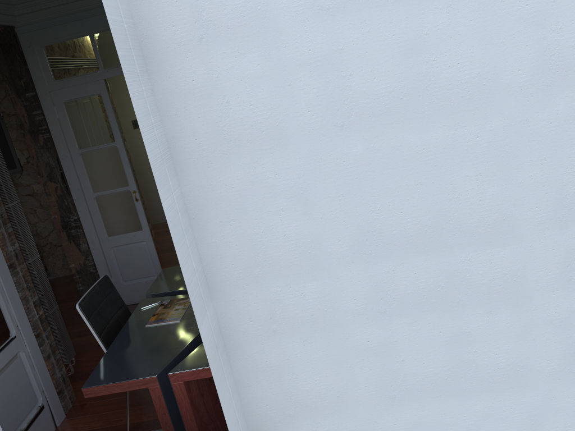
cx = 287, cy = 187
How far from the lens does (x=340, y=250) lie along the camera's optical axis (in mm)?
1677

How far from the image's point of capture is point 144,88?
1491 mm

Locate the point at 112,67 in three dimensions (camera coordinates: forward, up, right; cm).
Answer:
(440, 106, -155)

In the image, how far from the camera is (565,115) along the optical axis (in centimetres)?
153

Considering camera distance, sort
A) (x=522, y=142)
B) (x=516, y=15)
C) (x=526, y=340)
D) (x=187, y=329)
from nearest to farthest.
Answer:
(x=516, y=15) → (x=522, y=142) → (x=526, y=340) → (x=187, y=329)

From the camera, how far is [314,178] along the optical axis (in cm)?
162

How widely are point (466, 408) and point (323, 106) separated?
122 cm

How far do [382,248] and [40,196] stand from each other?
5.50m

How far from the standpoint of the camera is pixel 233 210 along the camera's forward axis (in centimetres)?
166

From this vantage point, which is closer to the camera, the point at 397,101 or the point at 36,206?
the point at 397,101

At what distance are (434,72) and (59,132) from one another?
396 centimetres

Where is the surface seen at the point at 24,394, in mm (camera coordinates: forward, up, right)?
(3099, -1288, -1636)

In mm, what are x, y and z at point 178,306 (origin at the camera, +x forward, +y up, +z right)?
(3140, -752, -686)

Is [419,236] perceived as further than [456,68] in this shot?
Yes

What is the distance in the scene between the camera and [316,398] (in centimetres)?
183

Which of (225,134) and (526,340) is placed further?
(526,340)

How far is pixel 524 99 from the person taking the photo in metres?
1.53

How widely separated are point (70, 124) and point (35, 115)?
0.33 m

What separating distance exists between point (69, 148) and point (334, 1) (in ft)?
12.5

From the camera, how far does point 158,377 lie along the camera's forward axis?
2461 millimetres

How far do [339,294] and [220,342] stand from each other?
45cm

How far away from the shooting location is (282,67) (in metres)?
1.53

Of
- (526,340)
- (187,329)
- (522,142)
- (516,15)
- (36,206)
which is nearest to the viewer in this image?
(516,15)
